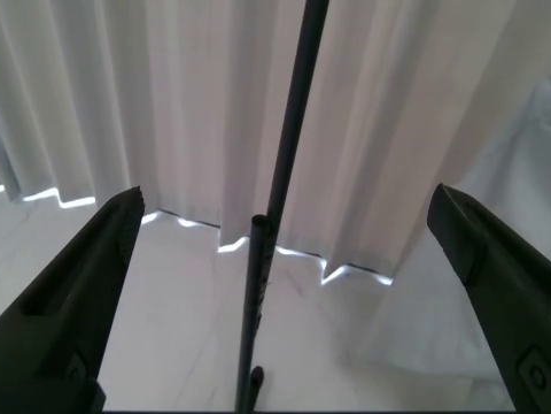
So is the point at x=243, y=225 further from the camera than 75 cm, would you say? yes
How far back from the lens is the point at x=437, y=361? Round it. 64 cm
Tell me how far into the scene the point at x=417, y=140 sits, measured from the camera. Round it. 110 cm
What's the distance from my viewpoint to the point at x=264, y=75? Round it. 113 cm
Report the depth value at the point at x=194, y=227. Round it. 156 cm
